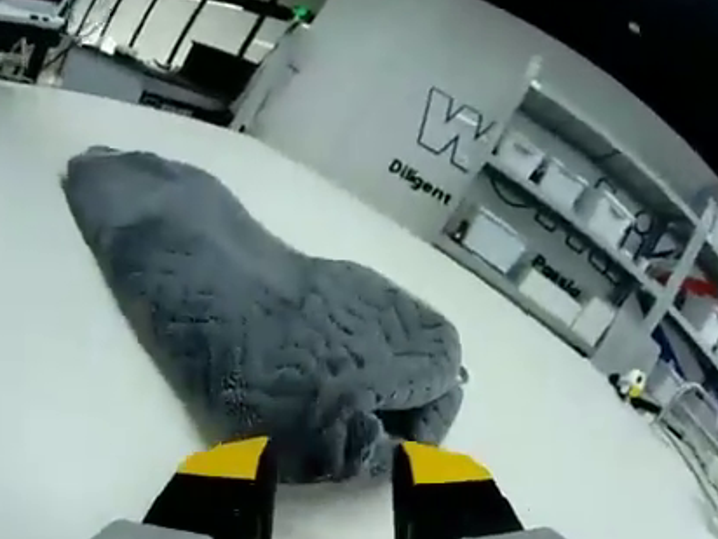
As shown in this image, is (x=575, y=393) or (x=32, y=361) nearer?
(x=32, y=361)

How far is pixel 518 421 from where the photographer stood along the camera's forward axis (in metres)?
0.327

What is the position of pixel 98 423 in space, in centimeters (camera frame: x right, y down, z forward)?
(-10.0, 6.0, 10.8)

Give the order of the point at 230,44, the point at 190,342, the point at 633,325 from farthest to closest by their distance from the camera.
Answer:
the point at 230,44
the point at 633,325
the point at 190,342

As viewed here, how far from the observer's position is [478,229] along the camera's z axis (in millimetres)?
2269

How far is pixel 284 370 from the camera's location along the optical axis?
0.499 ft

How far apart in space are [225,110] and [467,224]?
191.9 centimetres

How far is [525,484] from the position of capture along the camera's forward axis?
9.10 inches

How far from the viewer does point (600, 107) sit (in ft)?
7.399

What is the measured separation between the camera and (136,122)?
1.771 ft

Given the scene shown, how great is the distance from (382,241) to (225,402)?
61.3 cm

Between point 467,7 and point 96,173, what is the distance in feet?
10.296

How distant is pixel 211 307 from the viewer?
0.172 metres

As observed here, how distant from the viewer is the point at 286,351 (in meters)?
0.163

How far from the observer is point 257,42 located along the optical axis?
339.7cm

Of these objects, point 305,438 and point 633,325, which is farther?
point 633,325

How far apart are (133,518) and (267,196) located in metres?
0.518

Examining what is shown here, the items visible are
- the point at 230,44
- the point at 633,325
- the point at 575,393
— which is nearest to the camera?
the point at 575,393

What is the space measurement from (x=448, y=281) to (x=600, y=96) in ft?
8.827

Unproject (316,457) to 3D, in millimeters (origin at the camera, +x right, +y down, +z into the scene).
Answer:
(-14, 69, 121)

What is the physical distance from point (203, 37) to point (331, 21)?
209.3cm

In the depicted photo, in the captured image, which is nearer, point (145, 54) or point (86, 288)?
point (86, 288)

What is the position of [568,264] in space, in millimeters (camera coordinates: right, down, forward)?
(1610, -44, 2498)
